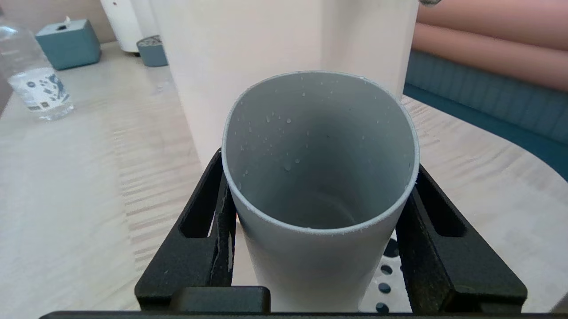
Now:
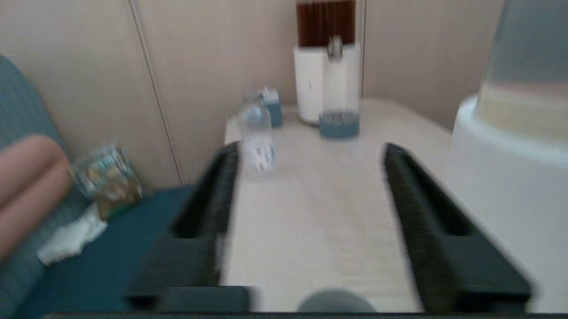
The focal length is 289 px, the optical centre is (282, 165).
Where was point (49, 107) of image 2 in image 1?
out of view
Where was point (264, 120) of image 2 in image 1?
[26, 42]
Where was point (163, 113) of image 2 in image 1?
out of view
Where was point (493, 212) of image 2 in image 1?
[178, 58]
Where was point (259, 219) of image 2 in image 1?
[36, 163]
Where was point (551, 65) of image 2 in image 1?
out of view
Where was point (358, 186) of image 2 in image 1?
[169, 105]
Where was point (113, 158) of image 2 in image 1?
out of view
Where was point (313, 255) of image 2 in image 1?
[95, 184]
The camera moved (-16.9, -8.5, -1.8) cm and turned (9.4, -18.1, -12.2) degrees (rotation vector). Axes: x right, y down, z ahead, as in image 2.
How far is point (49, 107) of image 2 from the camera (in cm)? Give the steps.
Same point in image 1: out of view, so can't triangulate
Estimated depth: about 98.9 cm
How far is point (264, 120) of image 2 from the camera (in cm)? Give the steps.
Same point in image 1: (26, 42)
Lens distortion: small
Without the rotation = (26, 42) rotated by (-9.4, 18.1, 12.2) degrees = (184, 79)
Parallax in x = 184 - 264 = -80 px
Pixels from centre = 184 - 282 = -98 px
Depth = (focal length * move right - pixels from centre * move ahead) / parallax = (289 * (-16.9) - (-98) * (-1.8)) / (-80) = (-4884.1 - 176.4) / (-80) = -5060.5 / (-80) = 63.3 cm
